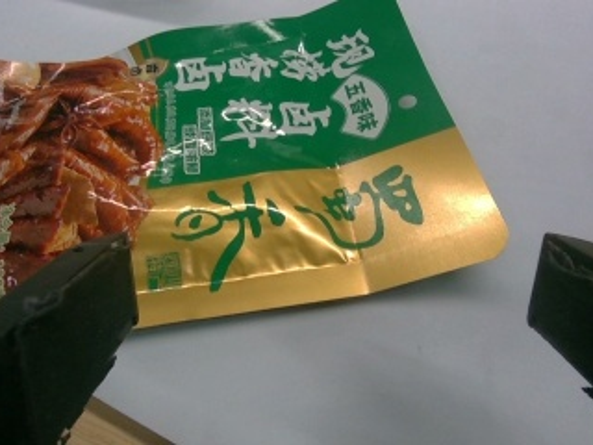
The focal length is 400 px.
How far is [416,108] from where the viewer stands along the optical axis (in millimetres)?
177

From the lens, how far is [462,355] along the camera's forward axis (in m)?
0.147

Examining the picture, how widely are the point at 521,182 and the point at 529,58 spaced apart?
0.092m

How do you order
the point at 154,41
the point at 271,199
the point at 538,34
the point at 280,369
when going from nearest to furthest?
the point at 280,369 < the point at 271,199 < the point at 154,41 < the point at 538,34

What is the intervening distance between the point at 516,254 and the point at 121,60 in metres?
0.218

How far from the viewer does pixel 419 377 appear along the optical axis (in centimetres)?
14.4

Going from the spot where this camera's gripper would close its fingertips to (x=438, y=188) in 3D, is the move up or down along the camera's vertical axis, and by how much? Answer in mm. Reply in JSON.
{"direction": "up", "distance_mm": 20}

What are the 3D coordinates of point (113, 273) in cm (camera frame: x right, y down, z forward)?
(-3.5, 1.0, 7.7)

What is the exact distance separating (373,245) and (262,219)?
4.5 cm

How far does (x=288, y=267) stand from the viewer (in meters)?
0.155

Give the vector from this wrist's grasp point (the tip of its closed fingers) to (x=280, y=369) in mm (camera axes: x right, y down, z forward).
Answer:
(-14, 47, 34)

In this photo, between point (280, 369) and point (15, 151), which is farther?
point (15, 151)

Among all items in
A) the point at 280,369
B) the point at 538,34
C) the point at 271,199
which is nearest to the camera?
the point at 280,369

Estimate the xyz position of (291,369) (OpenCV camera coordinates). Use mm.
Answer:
(-2, 54, 146)

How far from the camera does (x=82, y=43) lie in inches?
9.99

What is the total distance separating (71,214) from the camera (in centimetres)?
16.5

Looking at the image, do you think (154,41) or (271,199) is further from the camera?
(154,41)

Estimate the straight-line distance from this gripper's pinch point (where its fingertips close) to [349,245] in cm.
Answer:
4.7

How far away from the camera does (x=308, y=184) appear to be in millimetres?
171

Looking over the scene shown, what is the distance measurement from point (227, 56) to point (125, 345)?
147 mm

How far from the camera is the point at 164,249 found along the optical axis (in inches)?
6.24

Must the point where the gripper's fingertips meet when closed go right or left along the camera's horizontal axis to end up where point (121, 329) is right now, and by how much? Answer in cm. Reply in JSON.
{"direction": "left", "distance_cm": 4.3}

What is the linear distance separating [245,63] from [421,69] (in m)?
0.087

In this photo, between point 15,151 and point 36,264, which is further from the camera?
point 15,151

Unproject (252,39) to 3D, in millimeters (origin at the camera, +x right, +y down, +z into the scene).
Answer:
(-23, -97, 214)

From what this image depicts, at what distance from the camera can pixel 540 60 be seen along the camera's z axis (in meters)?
0.230

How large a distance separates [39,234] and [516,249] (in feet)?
0.646
